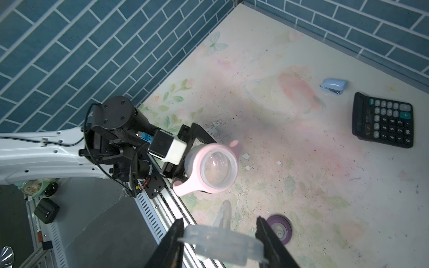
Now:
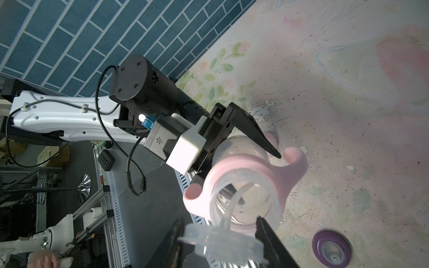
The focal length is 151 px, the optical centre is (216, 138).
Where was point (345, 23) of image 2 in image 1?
[257, 64]
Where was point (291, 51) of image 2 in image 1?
[226, 83]
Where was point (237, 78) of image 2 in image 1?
[188, 107]
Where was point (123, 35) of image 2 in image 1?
[71, 76]
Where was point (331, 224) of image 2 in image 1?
[274, 209]
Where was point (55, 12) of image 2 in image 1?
out of view
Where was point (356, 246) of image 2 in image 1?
[293, 221]
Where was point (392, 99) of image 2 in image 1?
[292, 111]
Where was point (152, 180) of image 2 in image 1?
[110, 218]
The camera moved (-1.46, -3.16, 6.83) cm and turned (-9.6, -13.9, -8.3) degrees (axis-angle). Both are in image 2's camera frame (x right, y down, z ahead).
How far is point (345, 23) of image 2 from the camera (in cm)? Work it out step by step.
Match in image 1: (257, 64)
Lens distortion: small, but non-square pixels can throw off triangulation
Estimated depth ≈ 40.0 cm
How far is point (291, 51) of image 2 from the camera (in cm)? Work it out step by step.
Match in image 1: (226, 83)
Lens distortion: small, but non-square pixels can throw off triangulation
Estimated depth ≈ 44.7 cm
